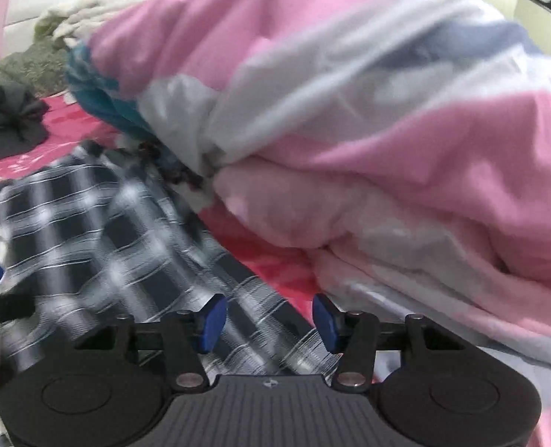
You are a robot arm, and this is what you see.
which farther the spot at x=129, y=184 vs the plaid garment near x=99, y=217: the spot at x=129, y=184
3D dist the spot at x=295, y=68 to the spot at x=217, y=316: 141 millimeters
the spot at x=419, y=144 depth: 143 millimeters
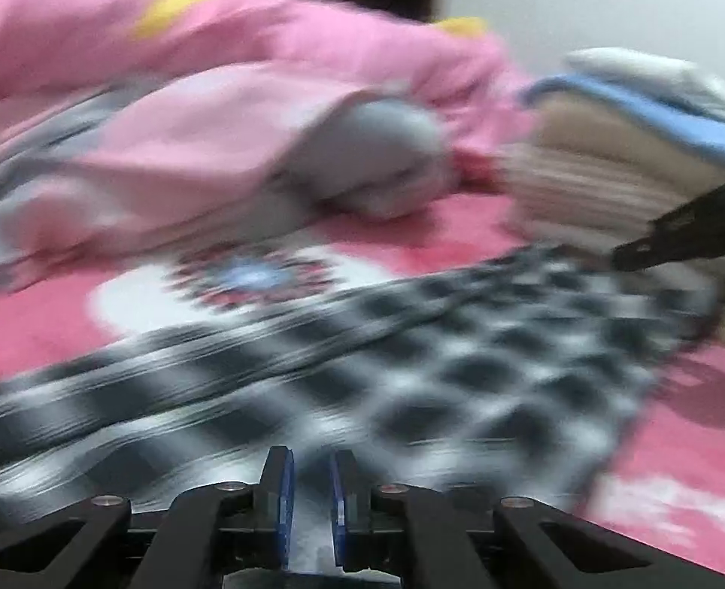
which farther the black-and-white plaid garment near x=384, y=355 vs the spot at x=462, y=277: the spot at x=462, y=277
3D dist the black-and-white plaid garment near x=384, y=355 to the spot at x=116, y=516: 250 millimeters
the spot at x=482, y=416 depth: 252 millimeters
